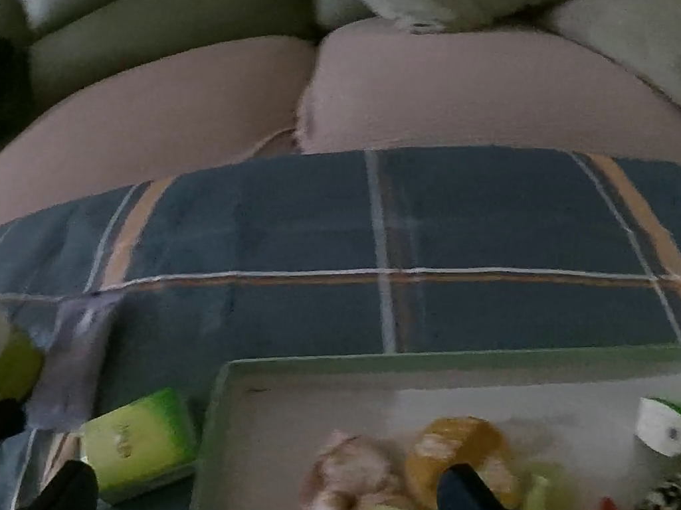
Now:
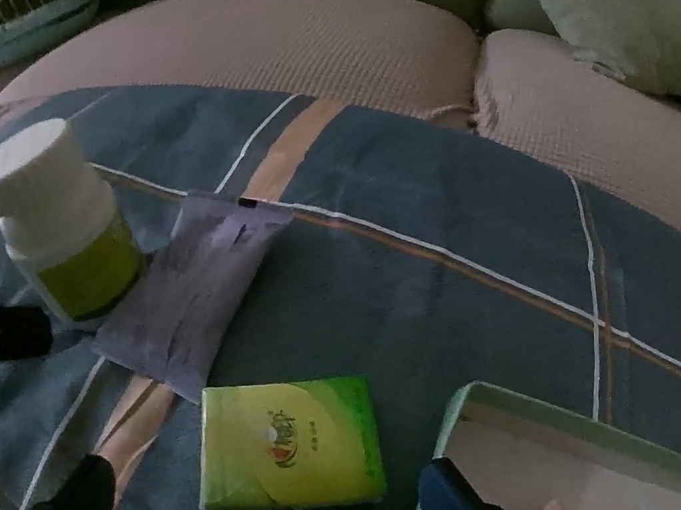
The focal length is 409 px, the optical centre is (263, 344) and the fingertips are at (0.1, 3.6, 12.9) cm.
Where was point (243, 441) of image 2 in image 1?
[104, 450]
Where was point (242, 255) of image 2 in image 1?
[95, 332]
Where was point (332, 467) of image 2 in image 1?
[153, 449]
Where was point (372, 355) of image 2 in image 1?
[187, 368]
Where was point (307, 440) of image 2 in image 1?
[136, 436]
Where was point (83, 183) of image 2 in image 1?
out of view
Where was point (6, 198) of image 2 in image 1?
out of view
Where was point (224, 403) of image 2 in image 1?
[92, 430]
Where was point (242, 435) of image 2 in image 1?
[103, 446]
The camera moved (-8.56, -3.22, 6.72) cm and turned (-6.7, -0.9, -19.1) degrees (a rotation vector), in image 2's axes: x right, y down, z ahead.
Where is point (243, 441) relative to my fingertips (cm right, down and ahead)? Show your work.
Same point in image 1: (104, 450)
Lens distortion: too large to triangulate
Depth by eye ≈ 14.0 cm
Right of the camera = (x - centre x) · depth / focal length = (243 - 263) · 14.0 / 409 = -0.7 cm
Down from the camera = (y - centre y) · depth / focal length = (441 - 344) · 14.0 / 409 = 3.3 cm
From the fingertips = (right, down, depth) - fingertips = (-0.7, 3.3, 14.0) - (0.1, 3.6, 12.9) = (-0.8, -0.3, 1.1) cm
Would the fingertips close on that exact spot? maybe
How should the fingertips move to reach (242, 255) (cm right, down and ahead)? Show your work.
Same point in image 1: (95, 332)
Lens distortion: too large to triangulate
Depth by eye ≈ 18.9 cm
Right of the camera = (x - centre x) · depth / focal length = (242 - 263) · 18.9 / 409 = -1.0 cm
Down from the camera = (y - centre y) · depth / focal length = (255 - 344) · 18.9 / 409 = -4.1 cm
From the fingertips = (right, down, depth) - fingertips = (-1.0, -4.1, 18.9) - (0.1, 3.6, 12.9) = (-1.1, -7.7, 6.0) cm
Would the fingertips close on that exact spot? no
